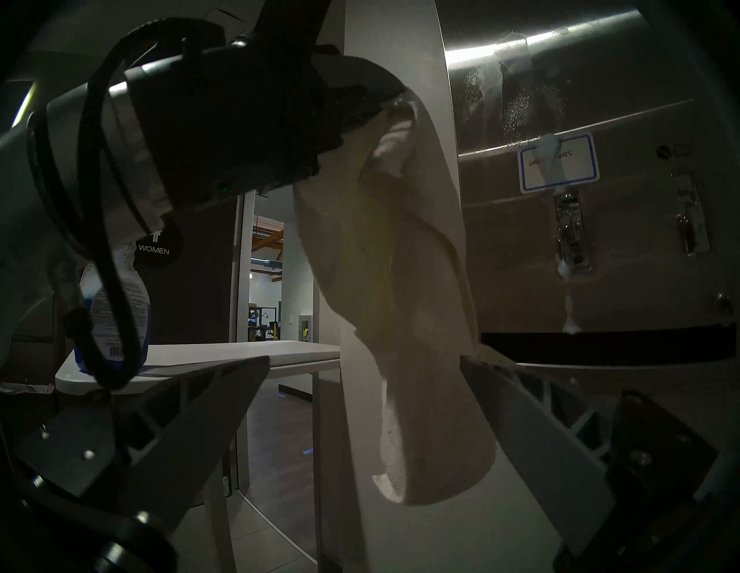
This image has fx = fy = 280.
| pixel x=542, y=115 camera range | 29 cm |
| pixel x=542, y=115 to pixel x=228, y=227 dist | 182 cm |
| pixel x=194, y=63 to pixel x=273, y=264 dist | 537 cm |
